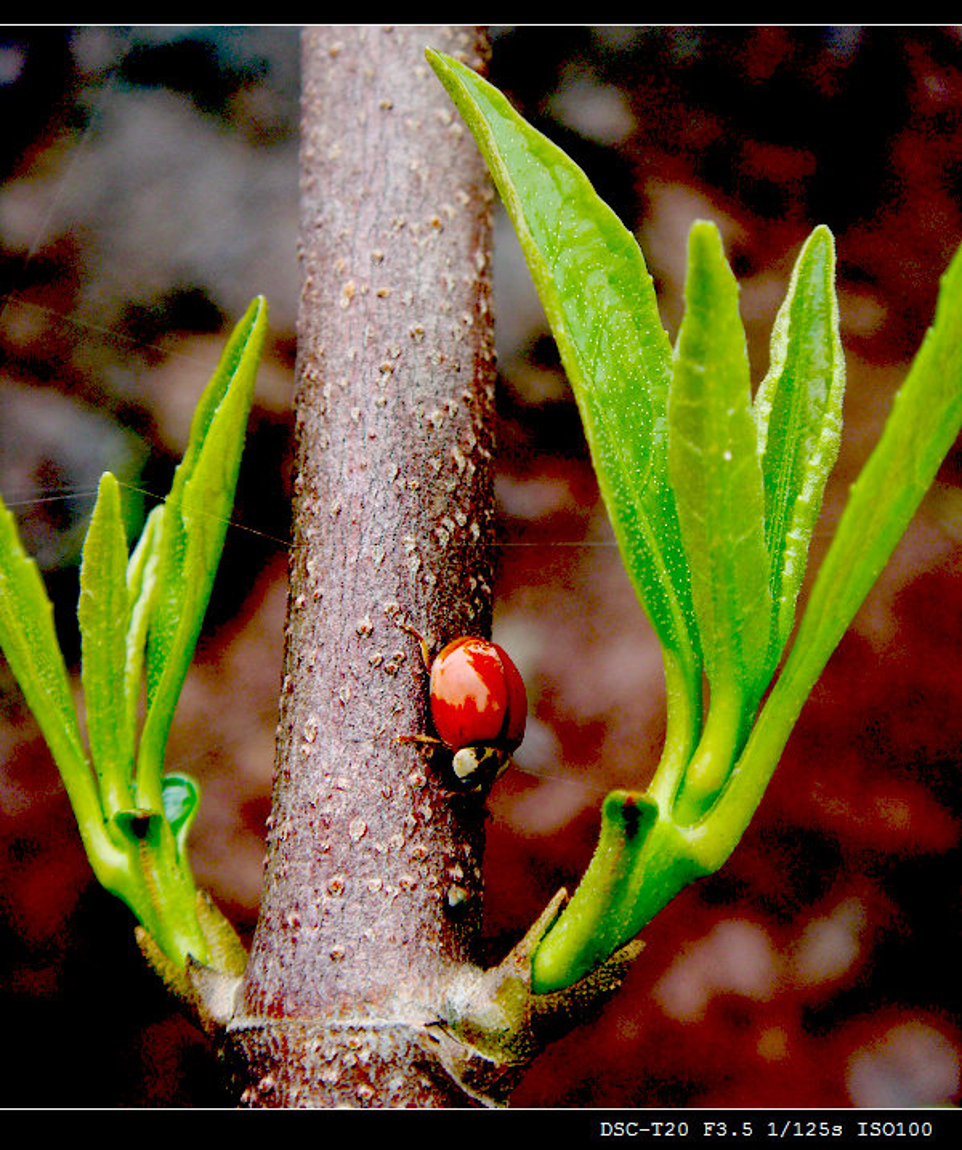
Measured end to end, the green leaf at pixel <600, 353> is approximately three centimetres.
Along the camera's viewing axis, the glossy red shell at pixel <476, 696> is six centimetres out.
